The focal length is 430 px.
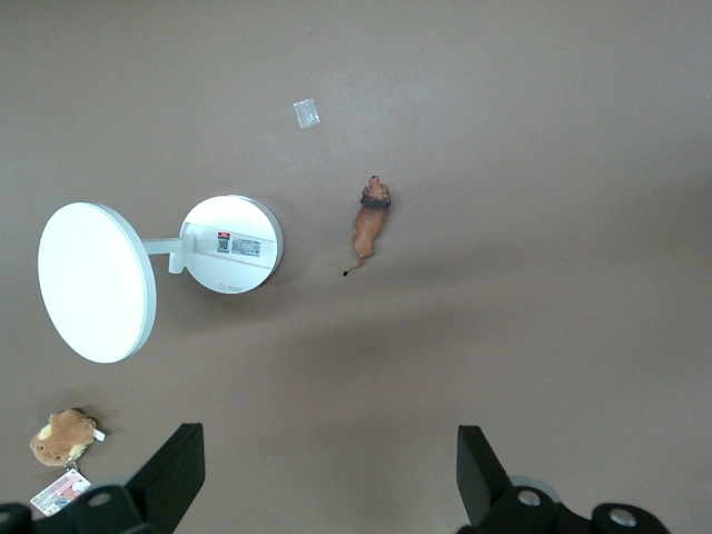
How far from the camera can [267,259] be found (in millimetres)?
514

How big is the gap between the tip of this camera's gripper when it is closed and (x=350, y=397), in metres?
0.430

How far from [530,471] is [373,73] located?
0.564 metres

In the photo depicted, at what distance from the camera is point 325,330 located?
0.561 m

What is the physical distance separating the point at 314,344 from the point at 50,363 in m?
0.359

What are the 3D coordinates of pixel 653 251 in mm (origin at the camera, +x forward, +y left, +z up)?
(534, -367, 25)

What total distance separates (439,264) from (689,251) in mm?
311

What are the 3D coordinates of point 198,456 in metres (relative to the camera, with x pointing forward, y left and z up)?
(0.147, 0.055, -0.063)

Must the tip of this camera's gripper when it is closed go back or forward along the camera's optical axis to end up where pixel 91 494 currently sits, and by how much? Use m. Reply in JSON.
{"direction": "back", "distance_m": 0.060}

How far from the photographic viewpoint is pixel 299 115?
0.506 meters

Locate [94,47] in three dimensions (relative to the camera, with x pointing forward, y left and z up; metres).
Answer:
(0.494, 0.307, 0.259)

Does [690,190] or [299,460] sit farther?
[299,460]

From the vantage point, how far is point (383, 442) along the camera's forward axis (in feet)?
1.949

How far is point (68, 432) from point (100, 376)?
3.10 inches

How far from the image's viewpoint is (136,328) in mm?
296

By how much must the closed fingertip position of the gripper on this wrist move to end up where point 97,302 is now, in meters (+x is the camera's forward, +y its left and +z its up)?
(0.143, 0.178, 0.041)

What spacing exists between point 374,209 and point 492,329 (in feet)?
0.744

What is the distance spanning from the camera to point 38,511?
2.022 feet

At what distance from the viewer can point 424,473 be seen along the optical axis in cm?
60.3

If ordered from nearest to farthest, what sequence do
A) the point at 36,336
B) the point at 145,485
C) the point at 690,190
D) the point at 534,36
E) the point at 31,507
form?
the point at 145,485
the point at 534,36
the point at 690,190
the point at 36,336
the point at 31,507

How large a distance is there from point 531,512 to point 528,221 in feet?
1.563

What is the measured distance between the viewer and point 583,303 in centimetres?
54.9

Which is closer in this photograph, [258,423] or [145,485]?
[145,485]

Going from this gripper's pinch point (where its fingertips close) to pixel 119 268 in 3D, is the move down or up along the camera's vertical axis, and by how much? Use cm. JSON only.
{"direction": "up", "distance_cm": 6.4}

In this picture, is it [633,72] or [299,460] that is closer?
[633,72]

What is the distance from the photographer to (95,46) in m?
0.493

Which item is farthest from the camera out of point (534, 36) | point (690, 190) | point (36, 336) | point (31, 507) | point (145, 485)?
point (31, 507)
